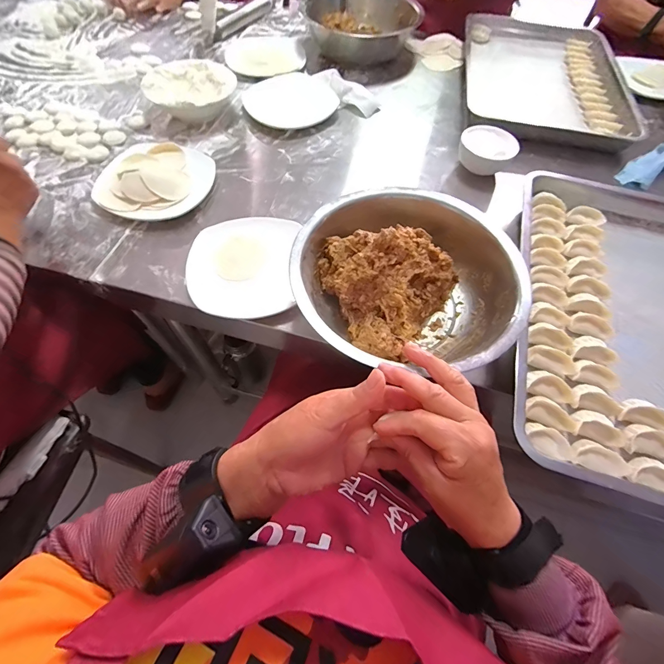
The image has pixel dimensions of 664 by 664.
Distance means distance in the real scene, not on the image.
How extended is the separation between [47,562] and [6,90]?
0.936 m

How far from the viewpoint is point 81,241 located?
0.527m

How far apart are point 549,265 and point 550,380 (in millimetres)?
182

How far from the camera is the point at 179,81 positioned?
67.4 centimetres

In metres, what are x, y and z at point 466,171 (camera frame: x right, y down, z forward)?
(0.243, -0.291, 0.623)

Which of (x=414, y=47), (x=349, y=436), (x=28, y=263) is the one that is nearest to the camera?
(x=349, y=436)

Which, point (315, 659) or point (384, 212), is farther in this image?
point (384, 212)

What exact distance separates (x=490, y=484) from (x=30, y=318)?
0.651 metres

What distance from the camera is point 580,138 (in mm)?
637

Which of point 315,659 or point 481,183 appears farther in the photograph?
point 481,183

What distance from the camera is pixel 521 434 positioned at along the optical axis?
0.357 metres

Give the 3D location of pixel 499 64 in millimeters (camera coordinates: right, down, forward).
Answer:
(386, -617, 797)

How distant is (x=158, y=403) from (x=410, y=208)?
0.819 meters

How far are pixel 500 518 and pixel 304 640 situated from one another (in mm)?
143

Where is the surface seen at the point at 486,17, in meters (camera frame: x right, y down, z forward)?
(0.386, -0.787, 0.864)

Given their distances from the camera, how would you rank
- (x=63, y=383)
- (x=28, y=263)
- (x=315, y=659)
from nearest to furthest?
1. (x=315, y=659)
2. (x=28, y=263)
3. (x=63, y=383)

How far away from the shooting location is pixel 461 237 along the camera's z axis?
0.486 metres

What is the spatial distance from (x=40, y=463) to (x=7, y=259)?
0.299m

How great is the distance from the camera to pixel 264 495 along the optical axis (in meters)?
0.252

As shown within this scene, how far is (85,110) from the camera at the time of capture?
0.682 meters

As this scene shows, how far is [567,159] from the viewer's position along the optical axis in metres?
0.648

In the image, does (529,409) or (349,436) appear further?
(529,409)

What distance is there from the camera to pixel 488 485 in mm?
230
